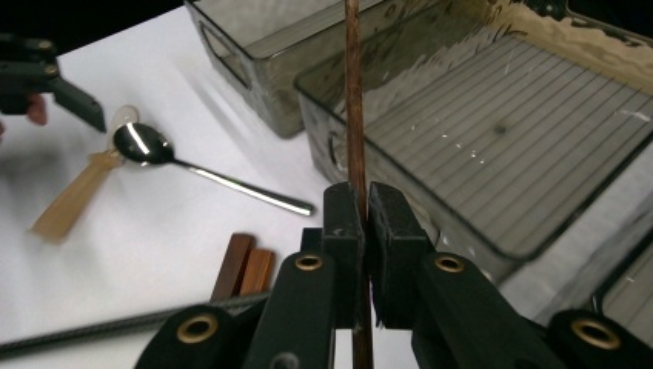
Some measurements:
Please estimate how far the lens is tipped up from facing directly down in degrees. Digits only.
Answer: 36
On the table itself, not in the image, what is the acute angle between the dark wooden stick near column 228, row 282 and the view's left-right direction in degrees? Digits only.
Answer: 81
